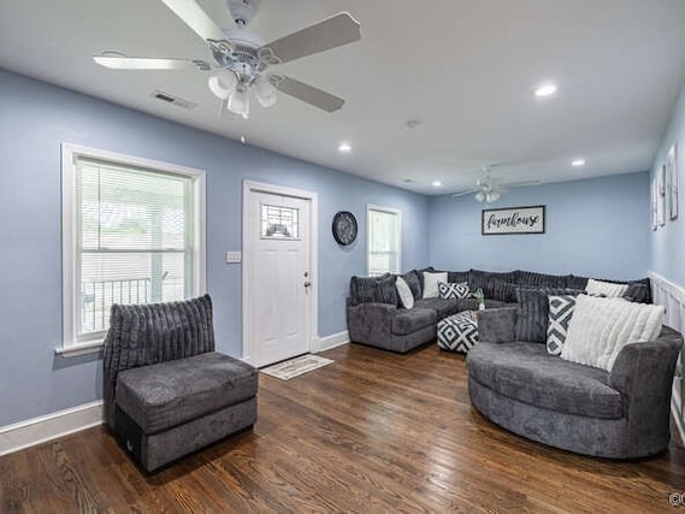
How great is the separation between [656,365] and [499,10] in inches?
83.9

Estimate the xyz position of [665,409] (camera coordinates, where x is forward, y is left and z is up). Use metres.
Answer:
(1.99, -1.95, -0.92)

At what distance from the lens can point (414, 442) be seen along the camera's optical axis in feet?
7.60

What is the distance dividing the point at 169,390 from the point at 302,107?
227cm

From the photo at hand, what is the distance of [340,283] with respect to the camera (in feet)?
16.2

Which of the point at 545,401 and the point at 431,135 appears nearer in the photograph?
the point at 545,401

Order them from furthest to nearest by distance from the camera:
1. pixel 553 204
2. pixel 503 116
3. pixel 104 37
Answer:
pixel 553 204
pixel 503 116
pixel 104 37

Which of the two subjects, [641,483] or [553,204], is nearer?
[641,483]

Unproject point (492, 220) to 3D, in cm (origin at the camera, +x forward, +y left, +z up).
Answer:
(635, -284, 68)

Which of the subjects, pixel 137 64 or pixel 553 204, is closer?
pixel 137 64

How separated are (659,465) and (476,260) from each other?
4.83 metres

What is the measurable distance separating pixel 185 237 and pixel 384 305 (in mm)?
2555

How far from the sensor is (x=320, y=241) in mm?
4643

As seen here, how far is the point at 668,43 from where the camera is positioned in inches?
72.8

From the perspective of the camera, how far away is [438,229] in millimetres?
7114

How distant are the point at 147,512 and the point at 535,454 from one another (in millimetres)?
2227

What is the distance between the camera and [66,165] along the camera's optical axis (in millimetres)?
2556

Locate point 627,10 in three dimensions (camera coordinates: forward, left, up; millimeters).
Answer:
(1608, -1383, 1194)

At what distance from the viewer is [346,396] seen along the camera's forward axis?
308 centimetres

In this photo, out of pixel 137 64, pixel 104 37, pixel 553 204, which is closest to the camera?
pixel 137 64

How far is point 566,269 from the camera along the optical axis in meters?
5.55

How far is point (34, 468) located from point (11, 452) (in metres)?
0.32

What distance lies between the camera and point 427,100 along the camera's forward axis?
2.65 meters
